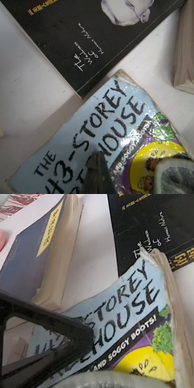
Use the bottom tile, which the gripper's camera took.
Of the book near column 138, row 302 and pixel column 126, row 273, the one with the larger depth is pixel column 126, row 273.
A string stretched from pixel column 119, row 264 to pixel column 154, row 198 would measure 7 cm.
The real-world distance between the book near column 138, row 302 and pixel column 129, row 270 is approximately 4 cm.
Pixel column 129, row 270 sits 18 cm from the camera.
